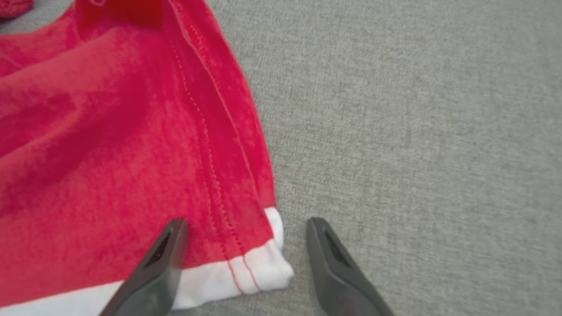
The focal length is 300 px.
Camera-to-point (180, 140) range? Roughly 11.1 centimeters.
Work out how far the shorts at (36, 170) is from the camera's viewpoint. Roughly 9.1 centimeters.
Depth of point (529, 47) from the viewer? Roughly 16.3 centimeters.
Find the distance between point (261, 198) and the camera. Roughly 9.9 centimeters.
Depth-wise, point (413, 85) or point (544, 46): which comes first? Point (413, 85).
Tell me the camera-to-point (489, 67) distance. Roughly 15.1 centimeters.
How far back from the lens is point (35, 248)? Roughly 8.5 centimeters.
